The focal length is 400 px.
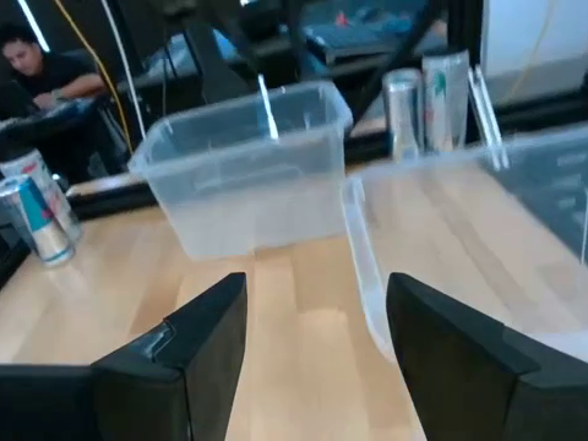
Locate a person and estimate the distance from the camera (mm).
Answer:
[36,61], 2057 mm

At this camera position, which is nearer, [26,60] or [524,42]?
[524,42]

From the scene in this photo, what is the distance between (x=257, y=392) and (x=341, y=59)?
858mm

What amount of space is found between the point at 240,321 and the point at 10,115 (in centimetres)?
240.5

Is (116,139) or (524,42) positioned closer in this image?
(524,42)

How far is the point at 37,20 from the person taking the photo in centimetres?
234.9

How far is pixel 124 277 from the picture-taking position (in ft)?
1.687

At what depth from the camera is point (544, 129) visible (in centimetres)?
64.4

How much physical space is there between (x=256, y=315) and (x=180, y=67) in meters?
0.748

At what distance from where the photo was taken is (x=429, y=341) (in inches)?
3.19

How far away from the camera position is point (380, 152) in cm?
65.9

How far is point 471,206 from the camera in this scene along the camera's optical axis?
0.500 metres

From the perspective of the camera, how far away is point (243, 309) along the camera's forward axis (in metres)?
0.096

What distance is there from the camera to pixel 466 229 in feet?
1.533

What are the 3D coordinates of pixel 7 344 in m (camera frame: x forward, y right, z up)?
(0.446, -0.340, -0.148)

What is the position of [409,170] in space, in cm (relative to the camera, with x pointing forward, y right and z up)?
(33.5, 9.5, 4.1)

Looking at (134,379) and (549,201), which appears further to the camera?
(549,201)

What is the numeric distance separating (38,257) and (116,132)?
2.063 m
